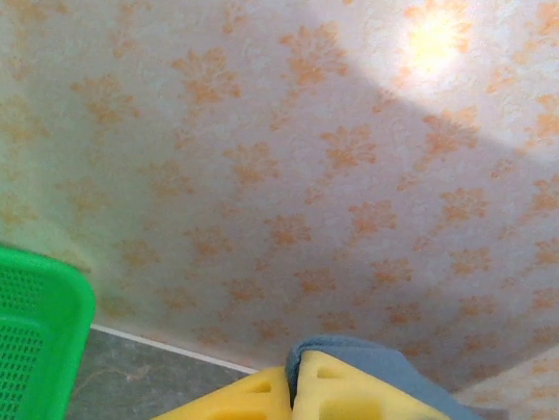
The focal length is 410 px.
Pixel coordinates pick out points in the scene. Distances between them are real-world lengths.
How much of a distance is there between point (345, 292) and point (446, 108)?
0.879ft

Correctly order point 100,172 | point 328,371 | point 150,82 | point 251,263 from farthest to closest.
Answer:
point 251,263
point 100,172
point 150,82
point 328,371

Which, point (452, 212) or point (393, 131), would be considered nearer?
point (393, 131)

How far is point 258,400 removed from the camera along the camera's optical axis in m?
0.071

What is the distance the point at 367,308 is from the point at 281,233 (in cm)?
17.9

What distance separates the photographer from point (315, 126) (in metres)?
0.370

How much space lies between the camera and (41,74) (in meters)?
0.351

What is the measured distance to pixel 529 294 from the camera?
513 millimetres

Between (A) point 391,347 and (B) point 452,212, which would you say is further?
(A) point 391,347

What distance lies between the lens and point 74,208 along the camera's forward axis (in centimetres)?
45.1

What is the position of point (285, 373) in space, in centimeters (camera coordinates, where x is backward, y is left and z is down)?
(-8.2, -0.1, 3.3)

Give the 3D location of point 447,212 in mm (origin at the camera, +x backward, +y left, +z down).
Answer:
(-430, -178, 3)

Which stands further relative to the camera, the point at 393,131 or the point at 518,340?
the point at 518,340

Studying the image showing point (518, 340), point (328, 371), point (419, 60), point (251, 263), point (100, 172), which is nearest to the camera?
point (328, 371)

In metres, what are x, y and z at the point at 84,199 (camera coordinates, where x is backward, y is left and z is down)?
(-0.442, 0.209, -0.011)

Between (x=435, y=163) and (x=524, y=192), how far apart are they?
0.337 ft

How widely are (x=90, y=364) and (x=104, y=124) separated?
1.105 ft

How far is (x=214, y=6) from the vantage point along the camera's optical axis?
1.015 ft

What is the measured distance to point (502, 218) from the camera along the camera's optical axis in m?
0.432

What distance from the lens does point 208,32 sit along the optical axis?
12.68 inches

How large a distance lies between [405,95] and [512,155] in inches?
4.95

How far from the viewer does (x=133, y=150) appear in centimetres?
39.6

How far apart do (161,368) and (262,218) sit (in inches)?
11.51
